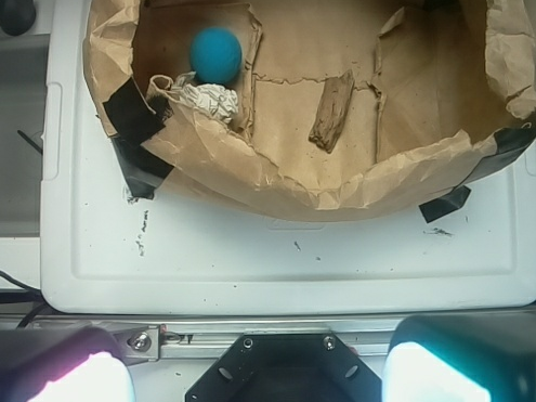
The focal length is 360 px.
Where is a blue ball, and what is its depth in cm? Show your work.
Position in the image: (214, 50)
Edges: (191, 55), (240, 55)
Span in the image = 240 - 191 = 49 px
Actual span ≈ 3.9 cm
Depth = focal length * actual span / span in the image = 360 * 3.9 / 49 = 28.7 cm
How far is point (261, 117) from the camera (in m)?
0.290
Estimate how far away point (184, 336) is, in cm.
27.9
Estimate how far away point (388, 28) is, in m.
0.271
